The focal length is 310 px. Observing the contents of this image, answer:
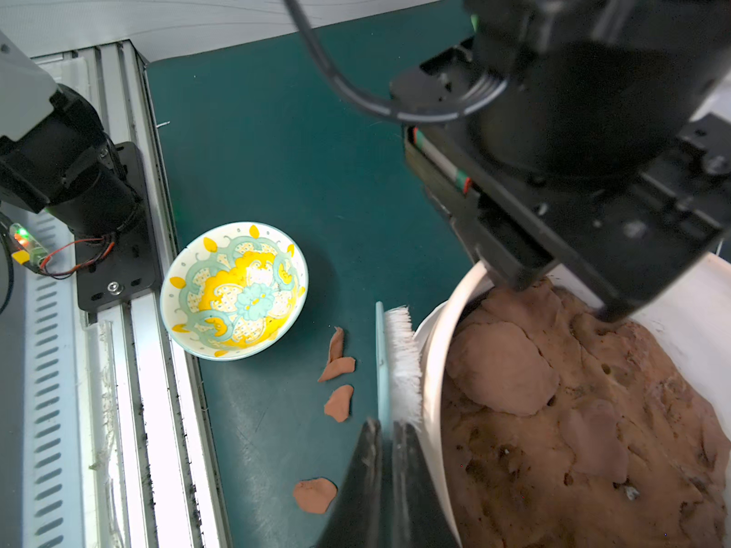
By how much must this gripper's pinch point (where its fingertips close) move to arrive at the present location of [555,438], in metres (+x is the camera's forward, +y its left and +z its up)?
(0.079, -0.106, -0.039)

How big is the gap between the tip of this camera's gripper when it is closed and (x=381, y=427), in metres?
0.01

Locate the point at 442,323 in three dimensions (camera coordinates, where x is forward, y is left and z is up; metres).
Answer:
(0.139, -0.036, -0.021)

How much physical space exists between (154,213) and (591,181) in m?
0.43

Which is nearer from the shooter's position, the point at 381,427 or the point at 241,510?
the point at 381,427

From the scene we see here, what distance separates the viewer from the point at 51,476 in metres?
0.27

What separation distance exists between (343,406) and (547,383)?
181 mm

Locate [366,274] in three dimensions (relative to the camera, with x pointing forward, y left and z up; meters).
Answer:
(0.352, -0.002, 0.000)

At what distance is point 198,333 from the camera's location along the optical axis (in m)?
0.29

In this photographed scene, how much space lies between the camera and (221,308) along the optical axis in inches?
12.73

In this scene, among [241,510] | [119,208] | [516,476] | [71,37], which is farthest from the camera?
[71,37]

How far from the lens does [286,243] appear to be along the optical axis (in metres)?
0.31

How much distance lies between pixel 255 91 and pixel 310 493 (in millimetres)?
505

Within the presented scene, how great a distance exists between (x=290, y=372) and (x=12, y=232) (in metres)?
0.33

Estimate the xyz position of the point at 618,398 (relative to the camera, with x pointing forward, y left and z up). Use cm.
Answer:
(18.3, -15.5, -7.1)

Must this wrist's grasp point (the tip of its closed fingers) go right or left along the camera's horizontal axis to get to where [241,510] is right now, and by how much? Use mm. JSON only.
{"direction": "left", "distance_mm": 108}

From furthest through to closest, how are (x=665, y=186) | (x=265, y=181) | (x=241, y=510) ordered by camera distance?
(x=265, y=181) → (x=241, y=510) → (x=665, y=186)

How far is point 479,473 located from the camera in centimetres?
17.7

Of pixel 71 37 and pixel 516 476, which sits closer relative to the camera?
pixel 516 476

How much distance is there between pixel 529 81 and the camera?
0.238 feet

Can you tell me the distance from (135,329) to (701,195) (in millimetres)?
423

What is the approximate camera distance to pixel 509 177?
0.308ft

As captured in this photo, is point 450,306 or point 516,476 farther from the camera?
point 516,476

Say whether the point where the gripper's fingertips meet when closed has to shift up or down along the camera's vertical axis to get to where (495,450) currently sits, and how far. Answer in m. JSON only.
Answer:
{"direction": "down", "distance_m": 0.046}

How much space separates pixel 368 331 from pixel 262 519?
0.569 ft

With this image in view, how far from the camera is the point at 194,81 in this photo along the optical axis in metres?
0.48

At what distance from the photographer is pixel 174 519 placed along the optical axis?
26.0 cm
